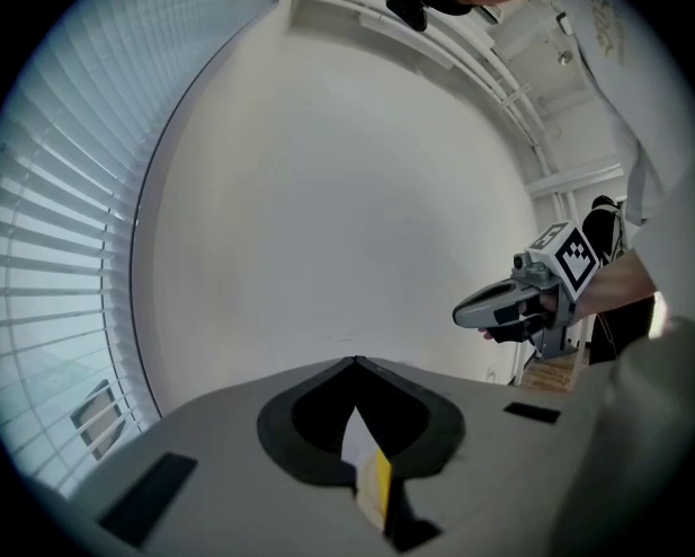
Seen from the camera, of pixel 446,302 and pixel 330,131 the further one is pixel 446,302.
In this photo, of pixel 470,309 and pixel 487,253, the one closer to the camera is pixel 470,309.
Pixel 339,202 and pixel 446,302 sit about 580 mm from each other.
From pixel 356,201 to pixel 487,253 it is 772 mm.
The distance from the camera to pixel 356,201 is 539 mm.
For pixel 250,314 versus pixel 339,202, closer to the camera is pixel 250,314.
